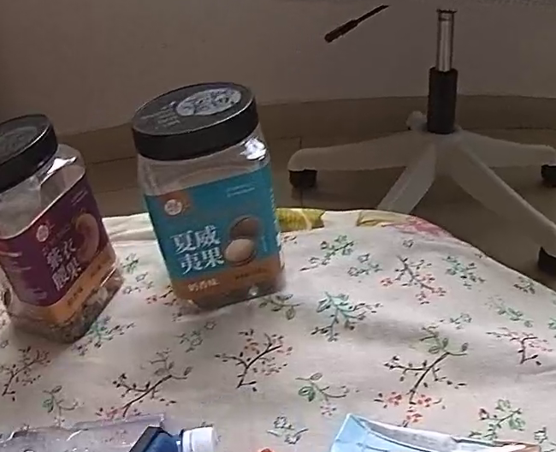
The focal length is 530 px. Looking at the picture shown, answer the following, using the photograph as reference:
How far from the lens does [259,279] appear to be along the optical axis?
0.42m

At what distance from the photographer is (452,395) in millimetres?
328

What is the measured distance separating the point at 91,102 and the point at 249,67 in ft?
1.34

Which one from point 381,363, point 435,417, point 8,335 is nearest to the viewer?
point 435,417

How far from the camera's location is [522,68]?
119.5 cm

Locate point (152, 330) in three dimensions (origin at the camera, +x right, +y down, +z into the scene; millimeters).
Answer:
(-101, 80, 407)

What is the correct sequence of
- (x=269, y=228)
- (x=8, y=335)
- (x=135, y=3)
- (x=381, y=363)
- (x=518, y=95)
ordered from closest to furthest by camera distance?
(x=381, y=363)
(x=269, y=228)
(x=8, y=335)
(x=135, y=3)
(x=518, y=95)

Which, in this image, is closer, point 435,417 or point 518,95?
point 435,417

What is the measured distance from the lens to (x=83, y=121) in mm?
1292

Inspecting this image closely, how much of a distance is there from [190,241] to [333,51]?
943 millimetres

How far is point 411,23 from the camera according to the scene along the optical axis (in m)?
1.16

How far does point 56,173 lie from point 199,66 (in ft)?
3.01

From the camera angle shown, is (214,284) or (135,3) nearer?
(214,284)

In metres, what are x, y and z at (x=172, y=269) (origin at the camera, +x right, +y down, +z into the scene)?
(-0.082, 0.032, 0.401)

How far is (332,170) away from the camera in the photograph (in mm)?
1021

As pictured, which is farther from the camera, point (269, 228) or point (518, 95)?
point (518, 95)

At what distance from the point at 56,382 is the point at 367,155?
72.2 cm

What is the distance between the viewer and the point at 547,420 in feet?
0.96

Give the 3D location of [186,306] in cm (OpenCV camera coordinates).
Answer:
(-7.7, 6.5, 43.4)

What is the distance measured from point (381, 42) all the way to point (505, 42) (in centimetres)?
30.8

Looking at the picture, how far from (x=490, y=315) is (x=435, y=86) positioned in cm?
55.3

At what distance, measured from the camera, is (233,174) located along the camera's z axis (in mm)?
363

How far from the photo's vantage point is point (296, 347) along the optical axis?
37.8cm
